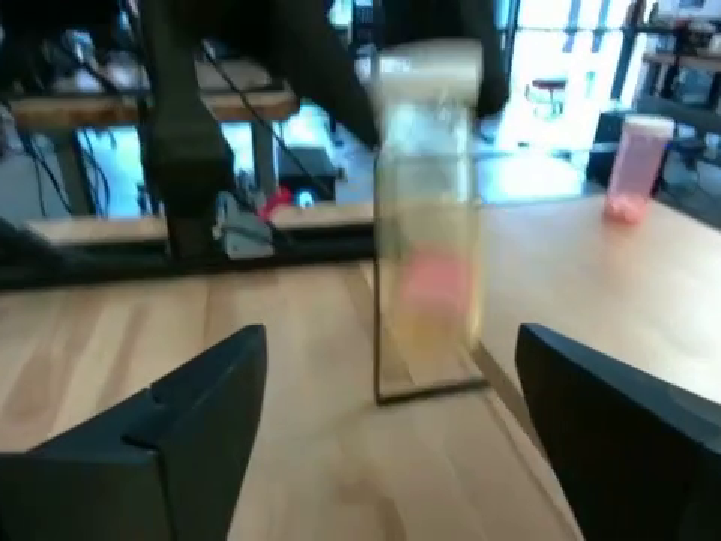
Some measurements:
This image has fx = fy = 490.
farther from viewpoint the point at (x=697, y=166) vs the point at (x=598, y=27):
The point at (x=598, y=27).
the point at (x=585, y=289) depth from viewpoint:
232 mm.
depth order the point at (x=277, y=487) vs the point at (x=224, y=358) - farther:
The point at (x=277, y=487).
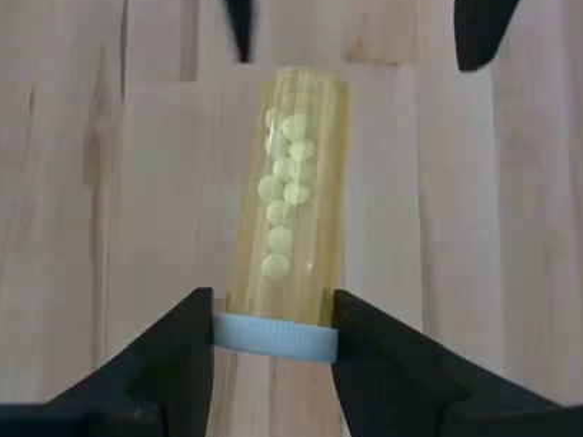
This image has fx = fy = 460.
farther from viewpoint the yellow pill vial at (x=290, y=189) vs the point at (x=453, y=369):
The yellow pill vial at (x=290, y=189).
the point at (x=460, y=26) depth from viewpoint:
121 mm.
depth order the point at (x=315, y=282) vs the point at (x=520, y=290) - farther:
The point at (x=520, y=290).
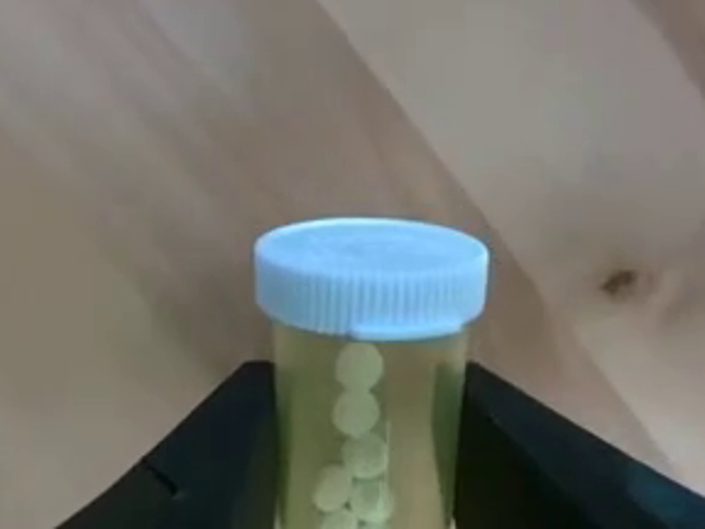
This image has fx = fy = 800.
the point at (x=449, y=126) depth from viewpoint:
105 mm.
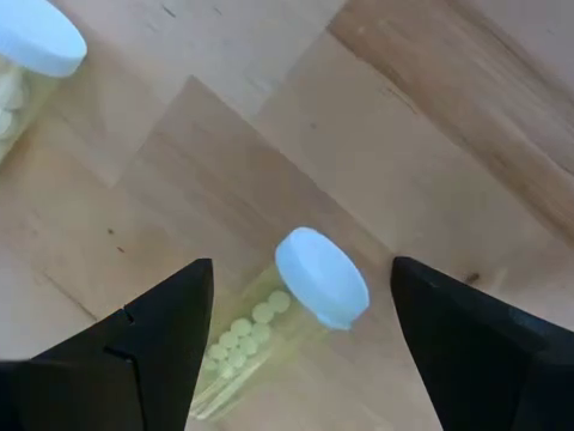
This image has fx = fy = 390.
the point at (x=86, y=201) depth from viewpoint:
121 mm.
